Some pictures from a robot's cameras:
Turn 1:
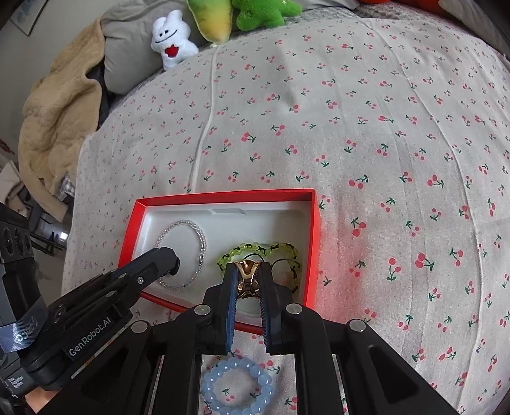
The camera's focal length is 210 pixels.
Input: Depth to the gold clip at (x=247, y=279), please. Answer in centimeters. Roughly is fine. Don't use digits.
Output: twelve centimetres
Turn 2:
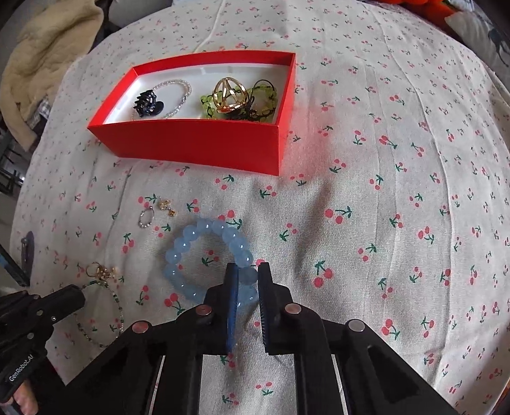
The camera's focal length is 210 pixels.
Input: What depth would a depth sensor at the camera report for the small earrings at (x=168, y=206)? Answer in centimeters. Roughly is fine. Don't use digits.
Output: sixteen centimetres
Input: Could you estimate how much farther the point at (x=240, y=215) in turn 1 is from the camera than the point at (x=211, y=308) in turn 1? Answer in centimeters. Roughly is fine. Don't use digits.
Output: nine centimetres
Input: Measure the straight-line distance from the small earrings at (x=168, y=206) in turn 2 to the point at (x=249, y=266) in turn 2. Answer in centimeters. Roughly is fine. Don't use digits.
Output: eight centimetres
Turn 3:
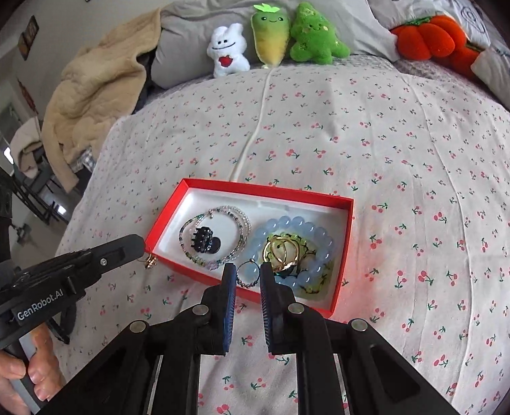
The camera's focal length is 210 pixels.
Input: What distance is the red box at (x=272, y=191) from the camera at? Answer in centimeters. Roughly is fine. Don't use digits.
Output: nineteen centimetres
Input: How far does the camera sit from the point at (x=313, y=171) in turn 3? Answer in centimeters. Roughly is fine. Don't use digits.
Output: twenty-four centimetres
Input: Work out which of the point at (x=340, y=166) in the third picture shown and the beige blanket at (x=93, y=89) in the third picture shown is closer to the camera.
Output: the point at (x=340, y=166) in the third picture shown
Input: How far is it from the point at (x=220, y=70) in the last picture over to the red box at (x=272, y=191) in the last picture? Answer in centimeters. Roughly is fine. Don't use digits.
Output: fifty-three centimetres
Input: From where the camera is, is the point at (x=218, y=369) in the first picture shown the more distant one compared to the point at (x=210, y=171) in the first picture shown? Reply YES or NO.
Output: NO
